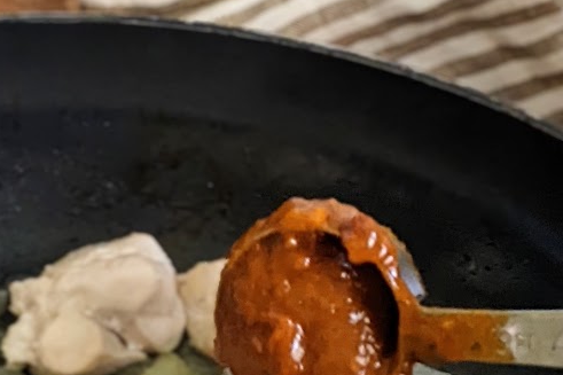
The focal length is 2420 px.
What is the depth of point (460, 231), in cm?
47.5
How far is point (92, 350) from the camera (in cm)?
46.3
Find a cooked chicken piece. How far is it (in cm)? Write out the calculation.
Position in the image: (95, 310)
Opposite edges: (4, 351), (174, 278)
Span in pixels = √((174 - 4)² + (351 - 278)²) = 185 px
Real span ≈ 3.6 cm
Distance = focal length × real span / span in pixels = 2420 × 3.6 / 185 = 47.1 cm
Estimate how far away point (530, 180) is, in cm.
47.2
